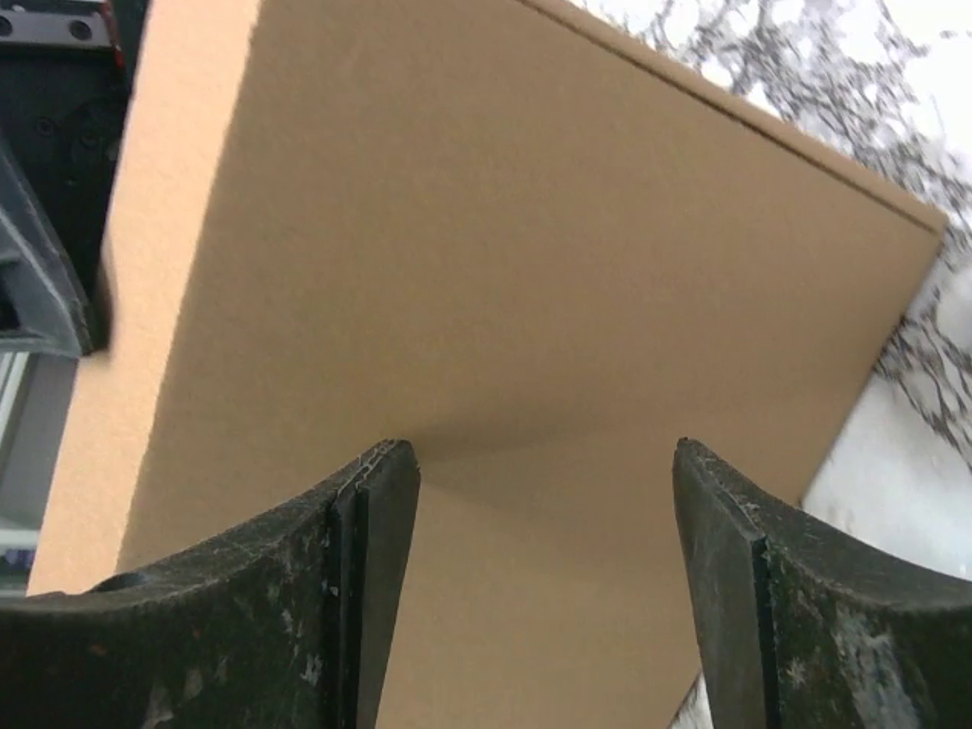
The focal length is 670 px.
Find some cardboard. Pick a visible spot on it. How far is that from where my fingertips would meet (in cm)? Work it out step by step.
Where the fingertips would meet: at (543, 450), depth ≈ 14.9 cm
Cardboard: at (479, 246), depth ≈ 14.0 cm
Forward = object depth - fingertip depth = 14.0 - 14.9 = -0.9 cm
Right of the fingertips ≈ -1.3 cm
Down from the fingertips ≈ -4.4 cm
Total distance = √(forward² + right² + down²) = √((-0.9)² + (-1.3)² + (-4.4)²) = 4.7 cm
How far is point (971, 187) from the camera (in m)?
0.193
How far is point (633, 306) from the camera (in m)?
0.160
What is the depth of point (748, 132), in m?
0.152
